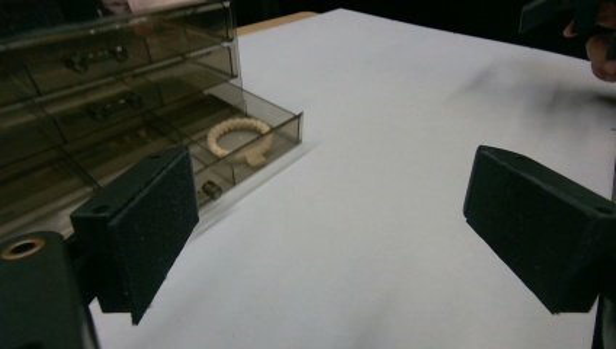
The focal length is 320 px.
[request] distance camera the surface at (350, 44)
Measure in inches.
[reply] About 20.1 inches.
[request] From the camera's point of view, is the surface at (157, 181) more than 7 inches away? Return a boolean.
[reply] False
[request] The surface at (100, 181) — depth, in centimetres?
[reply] About 23.4 centimetres.
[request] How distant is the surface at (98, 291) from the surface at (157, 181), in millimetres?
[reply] About 26 millimetres.
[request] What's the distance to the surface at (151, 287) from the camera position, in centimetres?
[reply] About 7.4 centimetres.
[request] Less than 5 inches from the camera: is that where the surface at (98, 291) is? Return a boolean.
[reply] True
